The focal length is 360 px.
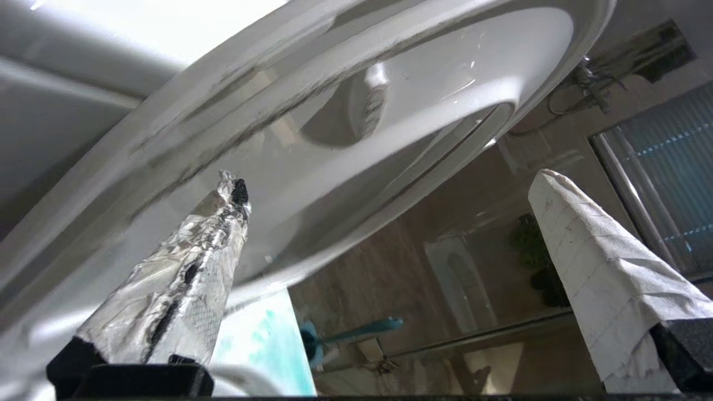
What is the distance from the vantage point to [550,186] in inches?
5.05

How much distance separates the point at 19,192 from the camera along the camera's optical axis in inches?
7.14

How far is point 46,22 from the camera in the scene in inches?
4.97

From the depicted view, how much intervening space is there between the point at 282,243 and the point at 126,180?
0.940 feet

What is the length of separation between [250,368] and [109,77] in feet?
1.44

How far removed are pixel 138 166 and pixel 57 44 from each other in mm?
50

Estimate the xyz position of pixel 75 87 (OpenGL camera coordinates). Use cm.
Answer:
(-11.5, 4.9, -14.6)

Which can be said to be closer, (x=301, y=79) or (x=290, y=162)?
(x=301, y=79)

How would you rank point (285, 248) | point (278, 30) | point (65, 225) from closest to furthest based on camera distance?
point (278, 30) < point (65, 225) < point (285, 248)

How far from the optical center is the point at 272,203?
205mm

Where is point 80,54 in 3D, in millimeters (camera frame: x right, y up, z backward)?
(-105, 59, -136)

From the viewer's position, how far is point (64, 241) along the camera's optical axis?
164 mm

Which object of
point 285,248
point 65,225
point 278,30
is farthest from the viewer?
point 285,248

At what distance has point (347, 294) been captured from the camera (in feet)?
4.48

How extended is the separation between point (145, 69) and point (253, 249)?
0.897 feet

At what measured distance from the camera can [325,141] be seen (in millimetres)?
179

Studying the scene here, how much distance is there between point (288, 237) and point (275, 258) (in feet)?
0.13

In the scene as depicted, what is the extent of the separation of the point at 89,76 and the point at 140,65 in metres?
0.02

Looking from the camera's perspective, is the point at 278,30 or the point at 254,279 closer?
the point at 278,30

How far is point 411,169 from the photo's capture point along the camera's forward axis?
0.40 metres

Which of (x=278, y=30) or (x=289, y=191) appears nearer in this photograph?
(x=278, y=30)

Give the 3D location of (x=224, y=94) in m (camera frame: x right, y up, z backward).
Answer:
(-0.051, 0.043, -0.138)

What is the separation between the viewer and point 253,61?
13.4 centimetres
